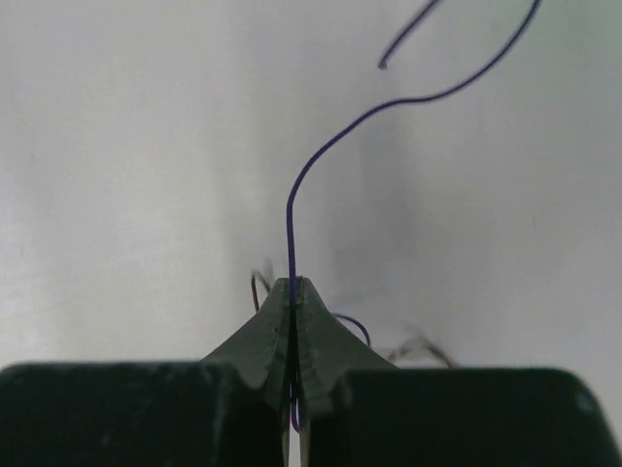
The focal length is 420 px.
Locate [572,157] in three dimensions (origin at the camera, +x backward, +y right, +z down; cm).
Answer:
(-19.5, 12.0, -3.5)

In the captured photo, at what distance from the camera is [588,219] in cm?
19.9

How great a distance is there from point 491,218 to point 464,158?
3.1 centimetres

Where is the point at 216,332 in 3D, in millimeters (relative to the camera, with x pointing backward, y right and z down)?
(-207, -48, 49)

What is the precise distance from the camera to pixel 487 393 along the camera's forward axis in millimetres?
31

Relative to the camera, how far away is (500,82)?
0.621ft

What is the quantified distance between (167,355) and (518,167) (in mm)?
193

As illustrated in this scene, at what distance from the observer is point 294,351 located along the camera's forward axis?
87mm

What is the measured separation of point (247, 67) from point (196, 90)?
26 millimetres

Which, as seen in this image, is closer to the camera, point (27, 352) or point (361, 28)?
point (361, 28)

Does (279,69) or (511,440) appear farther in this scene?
(279,69)

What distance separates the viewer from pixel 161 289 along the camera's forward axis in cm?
20.3

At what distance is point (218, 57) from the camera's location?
0.616 feet

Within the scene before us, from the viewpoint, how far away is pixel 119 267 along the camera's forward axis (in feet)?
0.662

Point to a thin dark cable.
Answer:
[346, 130]

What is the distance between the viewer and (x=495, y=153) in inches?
7.65

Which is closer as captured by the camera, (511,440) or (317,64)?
(511,440)

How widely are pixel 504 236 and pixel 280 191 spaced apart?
109mm
